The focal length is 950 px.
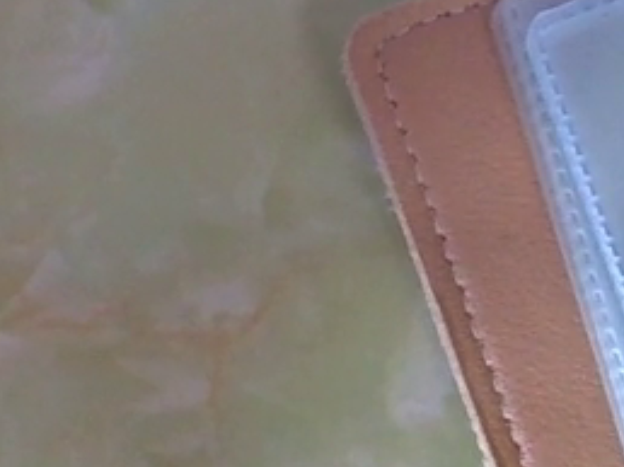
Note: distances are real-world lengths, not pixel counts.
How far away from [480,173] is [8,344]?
5.8cm

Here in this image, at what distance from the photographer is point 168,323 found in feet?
0.362

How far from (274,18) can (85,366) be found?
0.046 m

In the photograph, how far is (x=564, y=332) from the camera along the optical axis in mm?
106

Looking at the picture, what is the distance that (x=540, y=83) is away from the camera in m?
0.104

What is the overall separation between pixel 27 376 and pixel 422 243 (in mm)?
48

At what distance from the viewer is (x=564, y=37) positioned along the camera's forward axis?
0.338 ft

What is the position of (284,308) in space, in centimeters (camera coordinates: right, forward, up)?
(-0.3, 10.9, -0.8)

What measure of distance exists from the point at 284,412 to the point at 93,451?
23 mm

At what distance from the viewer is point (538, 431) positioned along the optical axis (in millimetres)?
108

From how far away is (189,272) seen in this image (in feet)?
0.360

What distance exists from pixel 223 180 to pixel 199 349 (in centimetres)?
2.0

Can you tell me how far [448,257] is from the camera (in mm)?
107

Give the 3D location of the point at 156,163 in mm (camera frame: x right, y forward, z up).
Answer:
(-18, 109, 8)

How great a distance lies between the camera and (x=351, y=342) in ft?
0.357

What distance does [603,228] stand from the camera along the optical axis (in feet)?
0.341

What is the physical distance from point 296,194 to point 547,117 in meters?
0.029

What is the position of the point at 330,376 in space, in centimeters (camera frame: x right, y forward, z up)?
(0.2, 10.9, -1.6)
